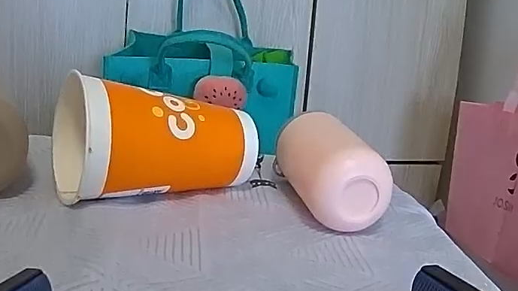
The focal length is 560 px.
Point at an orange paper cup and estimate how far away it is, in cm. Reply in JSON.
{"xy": [119, 139], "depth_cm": 34.1}
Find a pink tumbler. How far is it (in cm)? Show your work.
Position in the image: (341, 180)
Opposite edges: (303, 201), (363, 141)
Apparent span = √((363 − 303)² + (201 − 141)²) = 85 px
Actual span ≈ 5.6 cm
Depth = focal length × actual span / apparent span = 560 × 5.6 / 85 = 36.9 cm
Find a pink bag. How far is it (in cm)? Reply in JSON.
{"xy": [516, 193], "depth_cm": 80.0}
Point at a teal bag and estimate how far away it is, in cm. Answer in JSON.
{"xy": [274, 78], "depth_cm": 83.5}
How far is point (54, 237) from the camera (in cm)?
31.0
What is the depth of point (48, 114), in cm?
99.6
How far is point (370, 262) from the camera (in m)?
0.323
